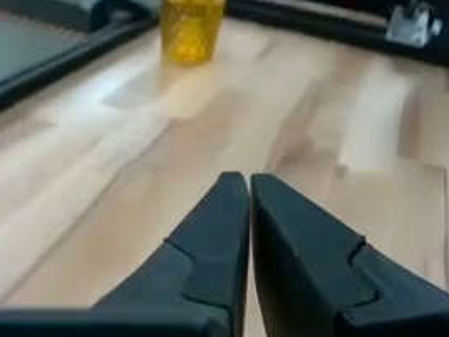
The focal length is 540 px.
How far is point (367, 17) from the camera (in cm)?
83.9
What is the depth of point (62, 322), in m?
0.035
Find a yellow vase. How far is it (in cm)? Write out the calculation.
Pixel: (193, 0)
Edge pixels: (161, 15), (221, 15)
Size in the image = 221 - 161 = 60 px
True size: about 6.7 cm
Distance from the camera = focal length * true size / size in the image = 540 * 6.7 / 60 = 60.3 cm
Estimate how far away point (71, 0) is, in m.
3.800
